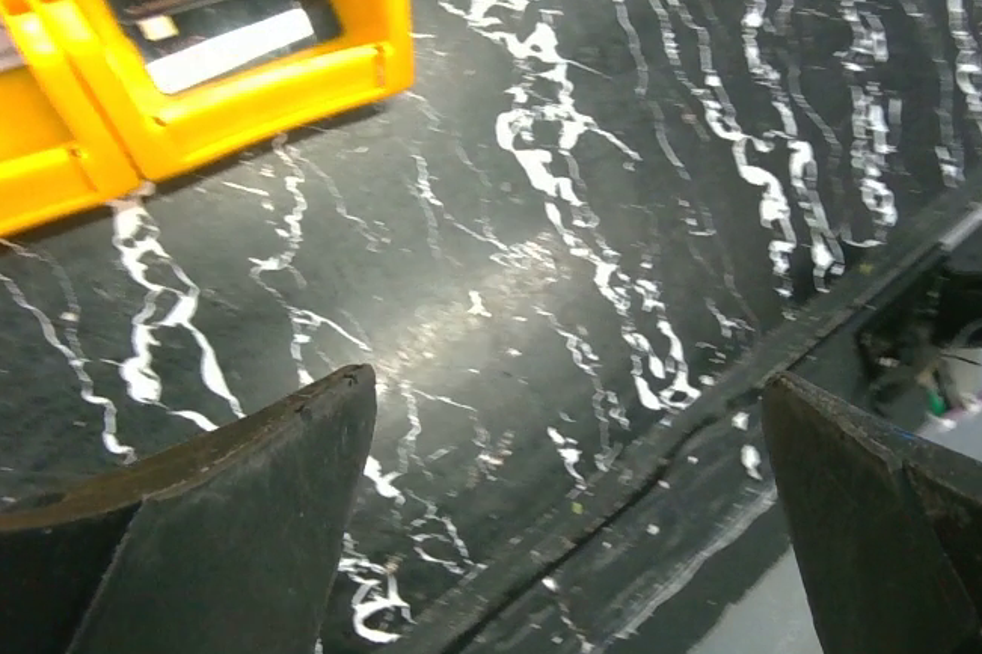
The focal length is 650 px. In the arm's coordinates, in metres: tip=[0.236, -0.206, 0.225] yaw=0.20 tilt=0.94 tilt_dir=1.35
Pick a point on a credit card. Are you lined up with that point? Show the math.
Credit card: pixel (217, 0)
Going straight down, the gripper lands at: (369, 320)
Error right in the picture: about -0.066 m
Error up in the picture: about 0.144 m
Picture right, in the arm's axes = (cos(yaw), sin(yaw)) = (cos(0.20), sin(0.20)) = (0.980, 0.199)
Picture up, in the arm's axes = (-sin(yaw), cos(yaw)) = (-0.199, 0.980)
Move = error right * picture right + error up * picture up = -0.066 * (0.980, 0.199) + 0.144 * (-0.199, 0.980) = (-0.093, 0.128) m
New position = tip + move = (0.236, -0.206) + (-0.093, 0.128) = (0.143, -0.078) m
Distance to move = sqrt((-0.093)^2 + 0.128^2) = 0.158 m
Lined up (within 0.02 m)? 0.158 >= 0.02, so no
